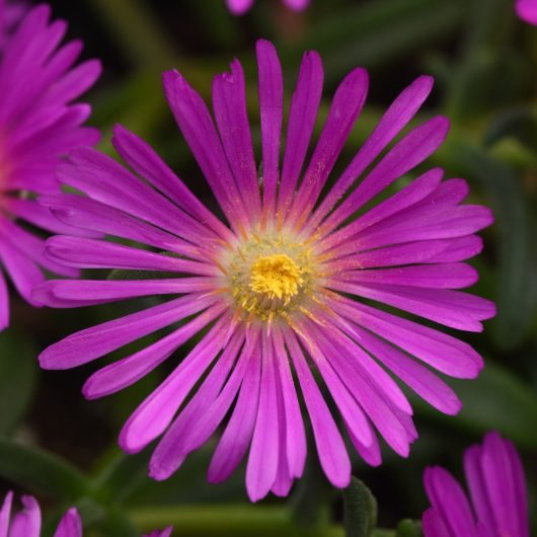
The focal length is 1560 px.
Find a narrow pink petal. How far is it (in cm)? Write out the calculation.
Pixel: (270, 119)
Edges: (267, 42), (272, 214)
Span in the image = √((272 − 267)² + (214 − 42)²) = 172 px
Real span ≈ 1.7 cm
Depth = focal length × real span / span in the image = 1560 × 1.7 / 172 = 15.4 cm
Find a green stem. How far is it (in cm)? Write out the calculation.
Pixel: (231, 521)
Edges: (130, 515), (393, 531)
Span in the image = √((393 − 130)² + (531 − 515)²) = 263 px
Real span ≈ 3.1 cm
Depth = focal length × real span / span in the image = 1560 × 3.1 / 263 = 18.4 cm
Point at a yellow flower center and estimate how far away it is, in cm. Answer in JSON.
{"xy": [276, 277], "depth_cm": 16.9}
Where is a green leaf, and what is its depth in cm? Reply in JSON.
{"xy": [121, 475], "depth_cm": 17.3}
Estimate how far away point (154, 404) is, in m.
0.146
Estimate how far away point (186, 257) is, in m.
0.162
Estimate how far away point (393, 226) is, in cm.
15.5
